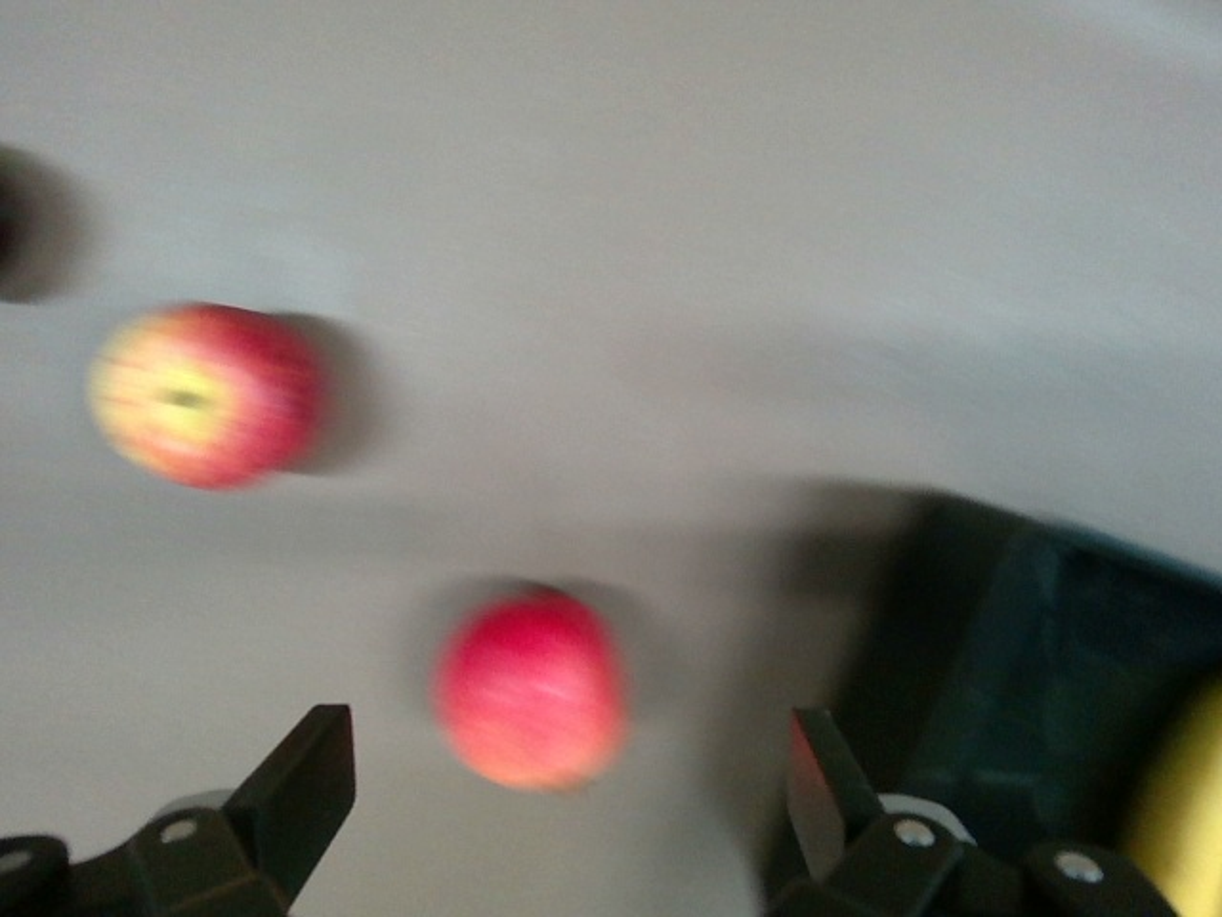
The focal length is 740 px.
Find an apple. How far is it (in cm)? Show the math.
Position in the image: (205, 390)
Edge pixels: (207, 304), (207, 488)
Size in pixels = 488 - 304 = 184 px
Real size: about 6.9 cm
Depth = focal length * real size / size in pixels = 740 * 6.9 / 184 = 27.8 cm
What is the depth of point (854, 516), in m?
0.34
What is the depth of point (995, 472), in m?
0.34
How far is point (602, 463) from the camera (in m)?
0.34
